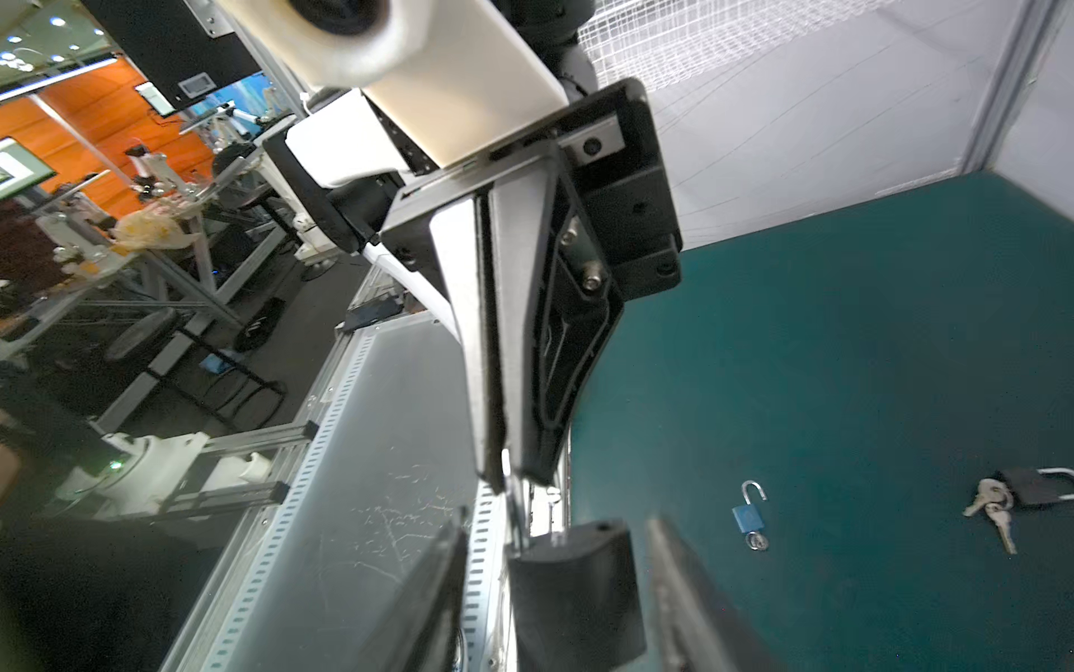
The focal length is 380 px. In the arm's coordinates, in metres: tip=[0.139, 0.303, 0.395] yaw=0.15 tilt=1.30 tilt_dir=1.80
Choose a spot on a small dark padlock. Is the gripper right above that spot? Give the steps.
Small dark padlock: at (576, 605)
Where the gripper would land: (553, 539)
Gap right in the picture ≈ 0.003 m
Gap up in the picture ≈ -0.012 m
Picture right, in the arm's axes = (cos(yaw), sin(yaw)) = (cos(0.15), sin(0.15)) = (0.989, 0.149)
Picture up, in the arm's axes = (-sin(yaw), cos(yaw)) = (-0.149, 0.989)
Move = gap right × picture right + gap up × picture up = 0.003 × (0.989, 0.149) + (-0.012) × (-0.149, 0.989) = (0.005, -0.011) m
New position = tip + move = (0.139, 0.303) + (0.005, -0.011) = (0.144, 0.292) m
Distance to move = √(0.005² + (-0.011)²) = 0.012 m
Lined up (within 0.02 m)? 0.012 < 0.02, so yes
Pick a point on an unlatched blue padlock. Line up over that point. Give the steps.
Unlatched blue padlock: at (747, 514)
Where the gripper would land: (553, 539)
Gap right in the picture ≈ 0.114 m
Gap up in the picture ≈ 0.130 m
Picture right, in the arm's axes = (cos(yaw), sin(yaw)) = (cos(0.15), sin(0.15)) = (0.989, 0.149)
Picture up, in the arm's axes = (-sin(yaw), cos(yaw)) = (-0.149, 0.989)
Move = gap right × picture right + gap up × picture up = 0.114 × (0.989, 0.149) + 0.130 × (-0.149, 0.989) = (0.093, 0.146) m
New position = tip + move = (0.139, 0.303) + (0.093, 0.146) = (0.232, 0.449) m
Distance to move = √(0.093² + 0.146²) = 0.173 m
Lined up to begin with (within 0.02 m)? 0.173 ≥ 0.02, so no
